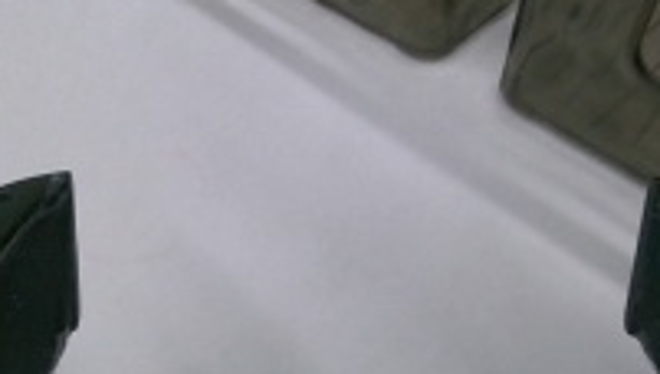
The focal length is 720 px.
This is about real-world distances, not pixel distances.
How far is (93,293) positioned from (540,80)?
0.13 m

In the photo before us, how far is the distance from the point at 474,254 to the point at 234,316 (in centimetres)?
6.0

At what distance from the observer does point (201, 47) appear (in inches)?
9.09

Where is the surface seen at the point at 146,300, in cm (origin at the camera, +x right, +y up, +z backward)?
(-4.5, -2.7, -17.1)

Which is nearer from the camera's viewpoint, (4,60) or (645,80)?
(645,80)

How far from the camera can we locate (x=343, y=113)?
0.21m

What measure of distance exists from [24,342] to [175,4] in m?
0.19

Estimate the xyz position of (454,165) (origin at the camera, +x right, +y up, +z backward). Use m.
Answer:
(0.033, 0.006, -0.197)

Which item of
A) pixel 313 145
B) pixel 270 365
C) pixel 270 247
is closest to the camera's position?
pixel 270 365

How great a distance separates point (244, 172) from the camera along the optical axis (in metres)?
0.20

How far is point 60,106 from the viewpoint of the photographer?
215mm

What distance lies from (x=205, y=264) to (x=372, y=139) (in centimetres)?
6.0

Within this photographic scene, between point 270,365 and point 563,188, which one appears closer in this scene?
point 270,365

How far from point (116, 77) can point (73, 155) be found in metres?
0.04

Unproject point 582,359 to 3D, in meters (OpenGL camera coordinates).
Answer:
(0.055, -0.037, -0.161)

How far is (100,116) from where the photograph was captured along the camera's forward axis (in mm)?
212

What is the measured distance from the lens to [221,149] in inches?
7.97

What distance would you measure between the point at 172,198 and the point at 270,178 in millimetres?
27

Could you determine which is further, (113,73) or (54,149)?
(113,73)

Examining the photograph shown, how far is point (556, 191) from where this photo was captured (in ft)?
0.63

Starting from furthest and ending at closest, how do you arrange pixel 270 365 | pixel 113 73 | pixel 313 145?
pixel 113 73 → pixel 313 145 → pixel 270 365

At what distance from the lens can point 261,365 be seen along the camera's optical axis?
160 mm

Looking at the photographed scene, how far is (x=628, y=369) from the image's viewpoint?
160mm
